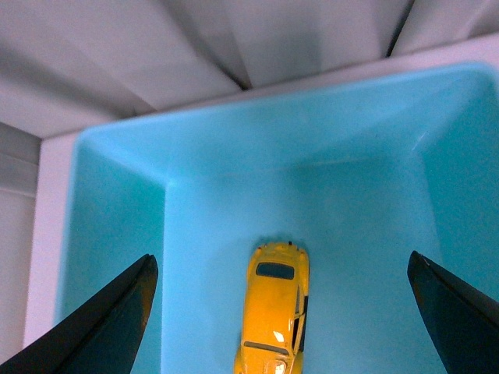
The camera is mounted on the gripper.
In the direction the gripper is pointing, how far off is the toy at (274, 319)? A rough figure will do.
To be level with the toy at (274, 319), the gripper must still advance 55 millimeters.

